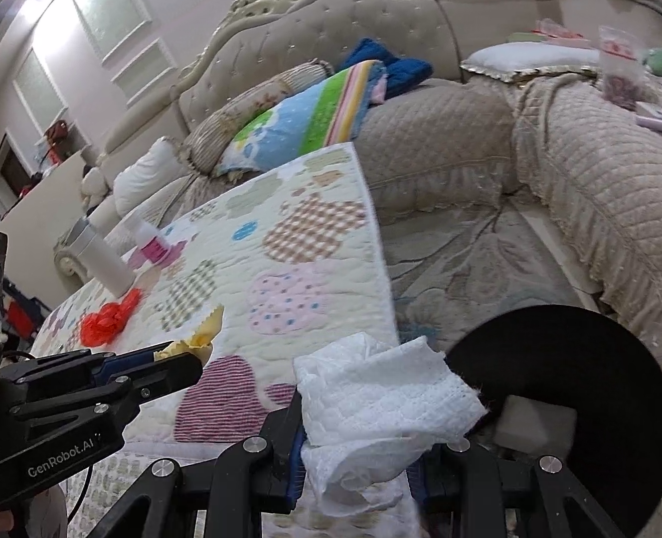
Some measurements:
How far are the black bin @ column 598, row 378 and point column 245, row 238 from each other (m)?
around 0.437 m

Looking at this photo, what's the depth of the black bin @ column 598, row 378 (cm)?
around 17.3 cm

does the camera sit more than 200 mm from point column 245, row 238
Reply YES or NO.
YES

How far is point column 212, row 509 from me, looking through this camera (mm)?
around 48 mm

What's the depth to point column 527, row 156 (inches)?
around 32.6 in

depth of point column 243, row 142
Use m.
around 1.003 m

